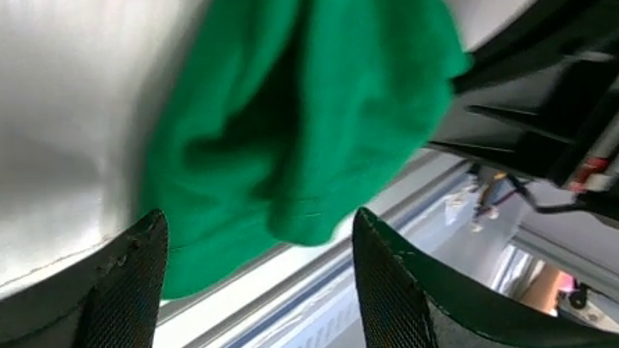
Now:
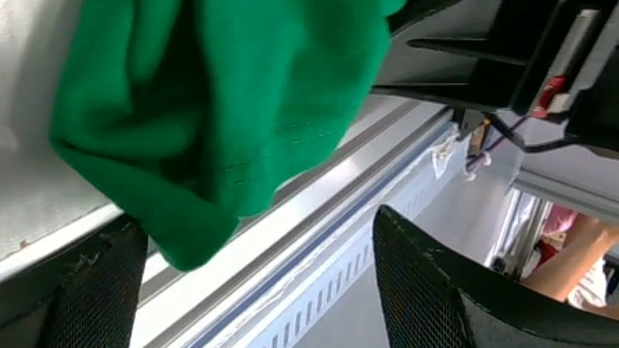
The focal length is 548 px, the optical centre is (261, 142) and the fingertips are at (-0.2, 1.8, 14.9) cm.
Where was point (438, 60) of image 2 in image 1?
[490, 126]
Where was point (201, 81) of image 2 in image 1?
[287, 117]
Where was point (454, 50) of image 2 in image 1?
[506, 120]
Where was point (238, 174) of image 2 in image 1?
[312, 206]
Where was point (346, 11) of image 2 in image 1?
[417, 70]
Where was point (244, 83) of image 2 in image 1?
[325, 124]
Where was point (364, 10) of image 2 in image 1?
[431, 70]
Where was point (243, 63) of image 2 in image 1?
[328, 105]
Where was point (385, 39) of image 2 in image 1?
[445, 99]
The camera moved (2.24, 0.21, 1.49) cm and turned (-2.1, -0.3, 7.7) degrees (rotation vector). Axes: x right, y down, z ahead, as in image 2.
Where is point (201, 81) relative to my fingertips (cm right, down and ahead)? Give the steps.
Match in image 1: (287, 117)
Lens distortion: small
Corrected for the turn = (287, 117) rotated by (2.1, 0.3, -7.7) degrees = (285, 93)
Parallax in x = 285 - 201 = 84 px
Pixels from centre = 285 - 261 = 24 px
Depth = (focal length * move right - pixels from centre * move ahead) / parallax = (548 * 2.24 - 24 * 1.49) / 84 = (1227.52 - 35.76) / 84 = 1191.76 / 84 = 14.2 cm
Right of the camera = (x - centre x) * depth / focal length = (201 - 261) * 14.2 / 548 = -1.6 cm
Down from the camera = (y - centre y) * depth / focal length = (81 - 142) * 14.2 / 548 = -1.6 cm
Offset = (right, down, depth) - fingertips = (-1.6, -1.6, 14.2) - (-0.2, 1.8, 14.9) = (-1.4, -3.4, -0.7) cm
Would the fingertips close on that exact spot? no
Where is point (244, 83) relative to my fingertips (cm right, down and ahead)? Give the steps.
Match in image 1: (325, 124)
Lens distortion: small
Corrected for the turn = (325, 124) rotated by (2.1, 0.3, -7.7) degrees = (324, 95)
Parallax in x = 324 - 244 = 80 px
Pixels from centre = 324 - 261 = 63 px
Depth = (focal length * move right - pixels from centre * move ahead) / parallax = (548 * 2.24 - 63 * 1.49) / 80 = (1227.52 - 93.87) / 80 = 1133.65 / 80 = 14.2 cm
Right of the camera = (x - centre x) * depth / focal length = (244 - 261) * 14.2 / 548 = -0.4 cm
Down from the camera = (y - centre y) * depth / focal length = (83 - 142) * 14.2 / 548 = -1.5 cm
Offset = (right, down, depth) - fingertips = (-0.4, -1.5, 14.2) - (-0.2, 1.8, 14.9) = (-0.2, -3.3, -0.7) cm
Would the fingertips close on that exact spot? no
